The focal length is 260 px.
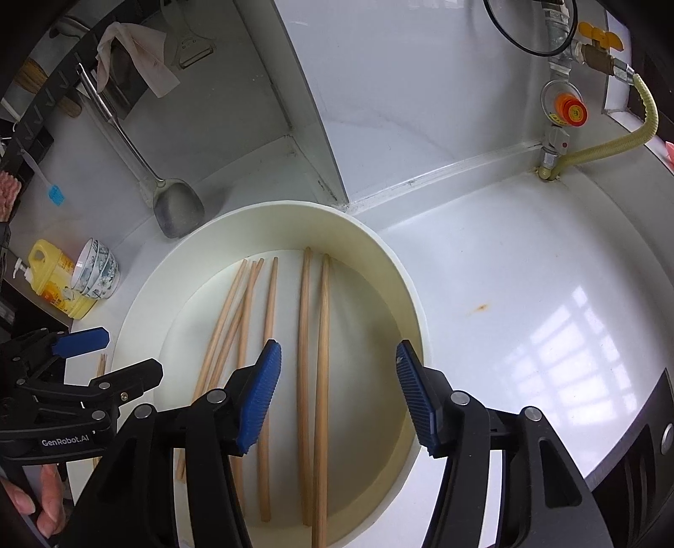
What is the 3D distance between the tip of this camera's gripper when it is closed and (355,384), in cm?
6.1

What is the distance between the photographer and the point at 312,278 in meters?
0.234

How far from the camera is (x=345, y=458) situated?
0.497ft

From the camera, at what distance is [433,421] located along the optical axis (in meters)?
0.069

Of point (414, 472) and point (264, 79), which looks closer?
point (414, 472)

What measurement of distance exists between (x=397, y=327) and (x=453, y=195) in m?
0.179

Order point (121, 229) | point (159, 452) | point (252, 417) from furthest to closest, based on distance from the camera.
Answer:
point (121, 229) → point (252, 417) → point (159, 452)

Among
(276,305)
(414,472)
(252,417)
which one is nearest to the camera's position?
(252,417)

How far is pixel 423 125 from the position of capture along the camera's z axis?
199 mm

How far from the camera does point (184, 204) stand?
34.4cm

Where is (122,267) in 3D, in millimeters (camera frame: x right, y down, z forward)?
(-481, -45, 427)

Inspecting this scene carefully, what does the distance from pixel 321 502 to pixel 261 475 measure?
49 millimetres

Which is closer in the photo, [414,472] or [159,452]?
[159,452]

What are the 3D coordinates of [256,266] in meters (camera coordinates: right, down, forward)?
(-0.085, -0.022, 0.259)

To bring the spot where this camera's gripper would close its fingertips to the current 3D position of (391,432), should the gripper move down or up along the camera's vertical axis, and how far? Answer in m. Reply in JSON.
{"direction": "down", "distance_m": 0.062}

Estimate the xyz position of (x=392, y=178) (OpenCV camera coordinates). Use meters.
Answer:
(0.054, -0.108, 0.240)

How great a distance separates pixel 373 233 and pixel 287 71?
7.01 inches

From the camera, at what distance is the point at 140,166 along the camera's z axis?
32.3cm

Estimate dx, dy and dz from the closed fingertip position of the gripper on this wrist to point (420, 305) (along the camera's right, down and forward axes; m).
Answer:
(0.043, -0.027, 0.005)

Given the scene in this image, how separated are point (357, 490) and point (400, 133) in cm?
28.9

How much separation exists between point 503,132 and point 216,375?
1.332 feet

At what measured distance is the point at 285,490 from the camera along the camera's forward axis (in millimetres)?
145

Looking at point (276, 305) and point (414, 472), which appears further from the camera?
point (276, 305)

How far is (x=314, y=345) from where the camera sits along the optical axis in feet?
0.659

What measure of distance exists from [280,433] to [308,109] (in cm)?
26.7

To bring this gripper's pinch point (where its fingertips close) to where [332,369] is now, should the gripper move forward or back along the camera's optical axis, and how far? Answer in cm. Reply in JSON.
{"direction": "forward", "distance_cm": 5.9}

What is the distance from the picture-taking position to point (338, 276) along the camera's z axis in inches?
8.98
